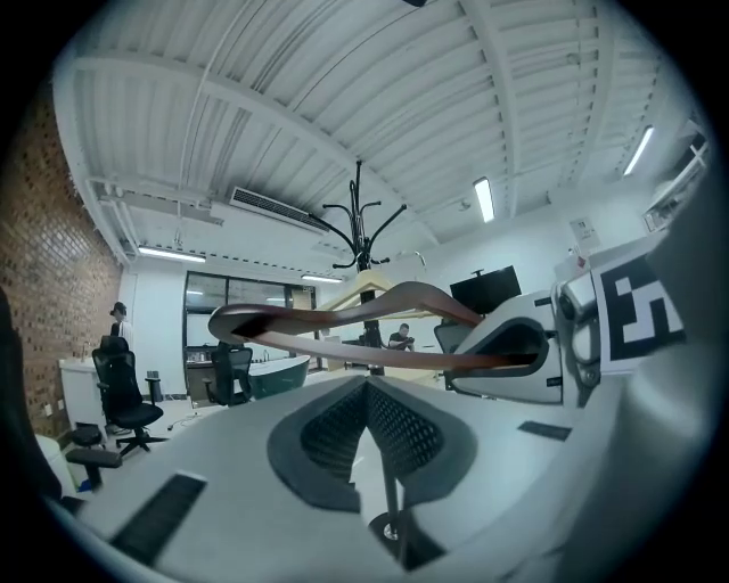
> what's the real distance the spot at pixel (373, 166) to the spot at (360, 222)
2.70 m
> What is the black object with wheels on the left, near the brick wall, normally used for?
Sitting on, such as at a desk
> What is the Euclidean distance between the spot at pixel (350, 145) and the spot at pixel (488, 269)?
5.67 m
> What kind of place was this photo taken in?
An indoor office or workshop space
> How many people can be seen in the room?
Two people can be seen in the room.
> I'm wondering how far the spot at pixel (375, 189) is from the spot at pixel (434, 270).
4.30 m
